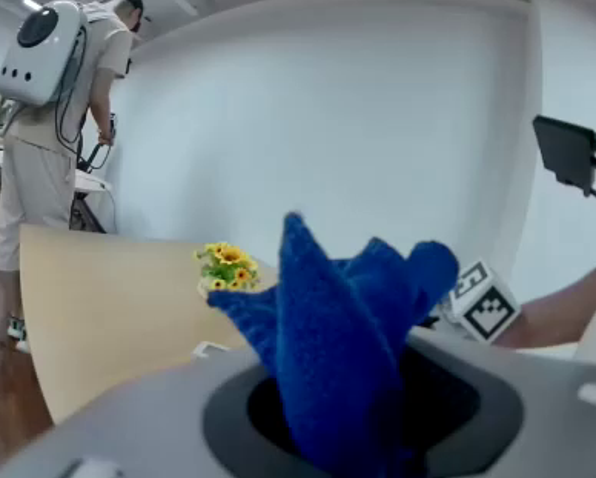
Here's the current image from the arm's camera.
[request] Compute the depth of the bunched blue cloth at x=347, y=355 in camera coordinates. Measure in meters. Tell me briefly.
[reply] The z-distance from the camera to the bunched blue cloth at x=347, y=355 is 0.066 m.
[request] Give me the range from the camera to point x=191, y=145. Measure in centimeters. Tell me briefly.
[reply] From the lens, point x=191, y=145 is about 161.8 cm away.
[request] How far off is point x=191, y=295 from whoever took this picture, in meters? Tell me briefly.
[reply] From the lens, point x=191, y=295 is about 0.673 m away.
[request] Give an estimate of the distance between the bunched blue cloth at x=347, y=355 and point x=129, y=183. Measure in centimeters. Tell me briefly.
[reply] As the crow flies, the bunched blue cloth at x=347, y=355 to point x=129, y=183 is 268.9 cm.
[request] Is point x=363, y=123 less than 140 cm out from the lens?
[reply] yes
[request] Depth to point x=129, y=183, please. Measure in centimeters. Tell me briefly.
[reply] The range from the camera to point x=129, y=183 is 208.2 cm.
